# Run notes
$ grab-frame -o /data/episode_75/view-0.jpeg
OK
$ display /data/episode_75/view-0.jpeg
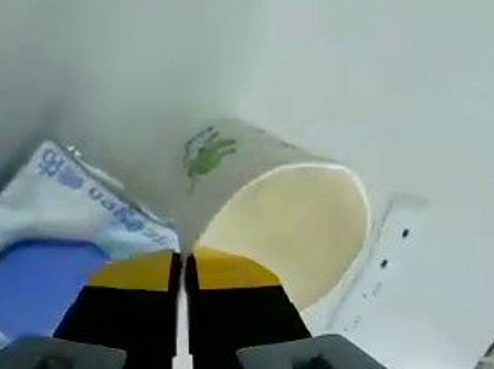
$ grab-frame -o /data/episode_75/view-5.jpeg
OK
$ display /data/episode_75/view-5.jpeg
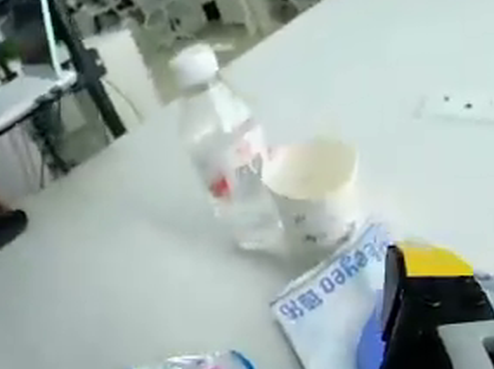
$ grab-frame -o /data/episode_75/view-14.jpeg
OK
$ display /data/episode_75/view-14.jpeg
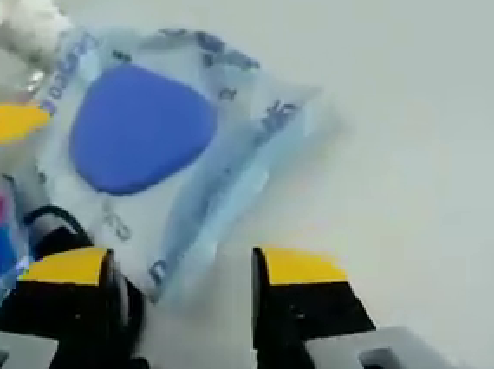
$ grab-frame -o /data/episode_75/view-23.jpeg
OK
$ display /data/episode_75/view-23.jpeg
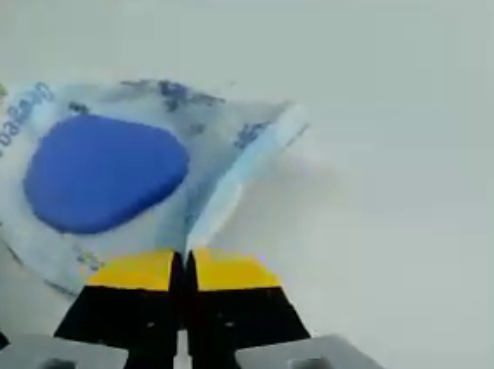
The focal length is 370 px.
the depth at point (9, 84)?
312 mm.

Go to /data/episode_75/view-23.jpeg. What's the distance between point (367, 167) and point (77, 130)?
173 mm.

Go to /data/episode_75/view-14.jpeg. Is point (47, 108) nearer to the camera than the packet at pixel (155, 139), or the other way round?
The packet at pixel (155, 139).

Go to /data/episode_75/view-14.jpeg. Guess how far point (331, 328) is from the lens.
81 mm.

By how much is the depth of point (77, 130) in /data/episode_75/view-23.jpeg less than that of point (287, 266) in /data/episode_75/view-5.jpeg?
87 mm.

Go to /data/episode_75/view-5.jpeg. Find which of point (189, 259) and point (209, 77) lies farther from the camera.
Point (189, 259).

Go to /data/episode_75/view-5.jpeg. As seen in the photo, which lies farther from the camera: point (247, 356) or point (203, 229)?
Point (203, 229).

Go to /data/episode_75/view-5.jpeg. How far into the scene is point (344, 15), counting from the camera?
776 mm.

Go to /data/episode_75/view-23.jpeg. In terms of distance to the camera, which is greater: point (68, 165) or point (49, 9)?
Point (49, 9).

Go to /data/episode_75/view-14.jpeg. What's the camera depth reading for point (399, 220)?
126 mm.

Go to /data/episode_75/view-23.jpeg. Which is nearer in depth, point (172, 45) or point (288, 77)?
Point (288, 77).

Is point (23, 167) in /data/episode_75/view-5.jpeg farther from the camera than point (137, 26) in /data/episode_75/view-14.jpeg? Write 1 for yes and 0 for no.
1

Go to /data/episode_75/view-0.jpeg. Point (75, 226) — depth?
204 mm.

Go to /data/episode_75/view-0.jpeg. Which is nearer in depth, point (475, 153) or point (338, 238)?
Point (338, 238).

